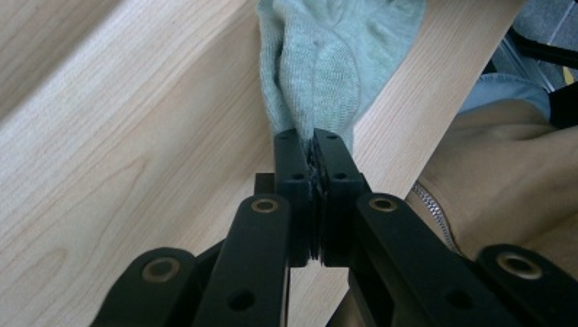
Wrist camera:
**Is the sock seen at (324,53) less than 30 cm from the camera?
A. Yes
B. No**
A. Yes

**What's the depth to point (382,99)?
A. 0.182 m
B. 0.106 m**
A. 0.182 m

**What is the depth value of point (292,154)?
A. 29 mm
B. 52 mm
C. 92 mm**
C. 92 mm

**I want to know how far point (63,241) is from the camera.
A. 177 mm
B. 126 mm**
B. 126 mm

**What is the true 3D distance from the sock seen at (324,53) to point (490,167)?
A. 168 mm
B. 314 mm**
A. 168 mm

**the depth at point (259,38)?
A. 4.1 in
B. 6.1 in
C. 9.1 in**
B. 6.1 in

